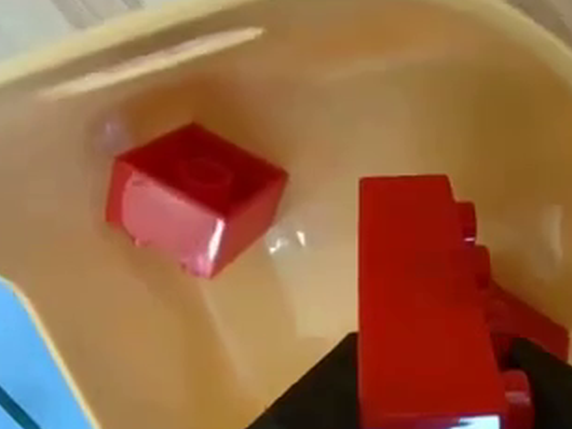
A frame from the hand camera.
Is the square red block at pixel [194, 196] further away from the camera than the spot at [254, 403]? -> nope
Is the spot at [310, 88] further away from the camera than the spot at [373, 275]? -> yep
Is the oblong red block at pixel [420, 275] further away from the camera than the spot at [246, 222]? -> nope
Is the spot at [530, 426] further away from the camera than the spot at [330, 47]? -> nope
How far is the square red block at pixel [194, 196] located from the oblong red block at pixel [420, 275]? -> 6.2 cm
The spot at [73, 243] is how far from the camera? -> 14.9 cm
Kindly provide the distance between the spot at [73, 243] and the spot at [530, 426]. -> 11.1 cm
